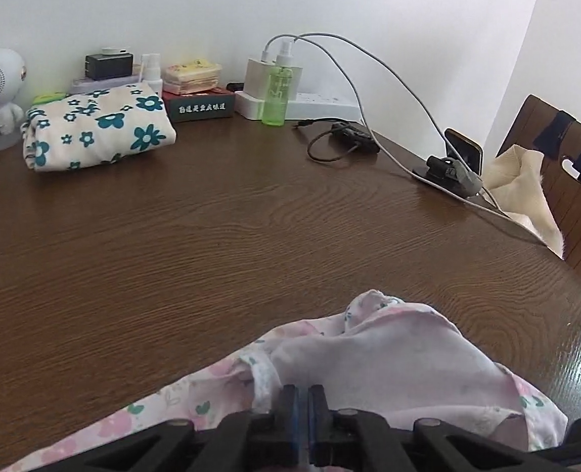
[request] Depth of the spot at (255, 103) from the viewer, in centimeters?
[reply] Looks like 51.1 cm.
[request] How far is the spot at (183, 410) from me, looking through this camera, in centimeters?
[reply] The spot at (183, 410) sits about 14.5 cm away.
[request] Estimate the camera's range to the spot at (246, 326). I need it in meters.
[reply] Somewhere near 0.201 m.
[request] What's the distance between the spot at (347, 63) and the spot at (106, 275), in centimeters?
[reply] ~63.6 cm
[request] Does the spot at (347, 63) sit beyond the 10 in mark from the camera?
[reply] yes
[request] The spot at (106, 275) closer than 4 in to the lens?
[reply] no
